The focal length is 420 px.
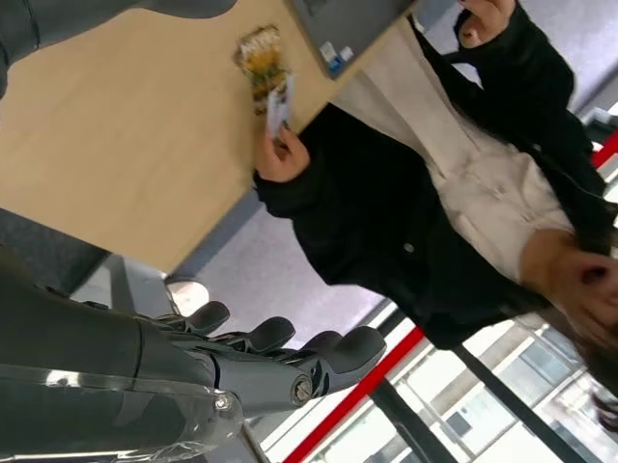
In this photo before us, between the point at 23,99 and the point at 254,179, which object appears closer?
the point at 23,99

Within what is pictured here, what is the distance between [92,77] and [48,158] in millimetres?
105

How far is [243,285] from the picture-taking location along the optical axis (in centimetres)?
235.8

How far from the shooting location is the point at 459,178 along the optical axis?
0.712m

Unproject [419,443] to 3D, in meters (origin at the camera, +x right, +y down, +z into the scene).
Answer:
(0.872, 1.691, 3.361)

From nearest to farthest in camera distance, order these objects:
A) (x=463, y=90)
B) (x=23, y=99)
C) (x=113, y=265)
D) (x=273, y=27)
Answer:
(x=23, y=99), (x=273, y=27), (x=463, y=90), (x=113, y=265)

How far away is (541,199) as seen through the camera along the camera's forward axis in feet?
2.249

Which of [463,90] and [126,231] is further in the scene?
[463,90]

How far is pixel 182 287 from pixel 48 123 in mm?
1601

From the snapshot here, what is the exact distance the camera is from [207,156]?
0.576 metres

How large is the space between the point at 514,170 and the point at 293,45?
403mm

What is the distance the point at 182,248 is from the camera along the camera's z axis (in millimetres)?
657

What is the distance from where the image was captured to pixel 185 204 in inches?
23.88

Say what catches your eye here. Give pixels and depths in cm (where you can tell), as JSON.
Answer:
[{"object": "card", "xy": [278, 107], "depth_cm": 57.8}, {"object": "person", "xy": [442, 222]}, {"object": "small yellow packet", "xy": [261, 58], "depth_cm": 52.1}]

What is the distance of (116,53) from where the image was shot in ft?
1.385

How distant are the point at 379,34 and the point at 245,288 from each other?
194.3 centimetres

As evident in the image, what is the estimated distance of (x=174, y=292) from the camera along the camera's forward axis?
76.14 inches

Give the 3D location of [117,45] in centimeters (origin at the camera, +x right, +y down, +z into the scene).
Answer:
(-20.1, -19.5, 41.9)
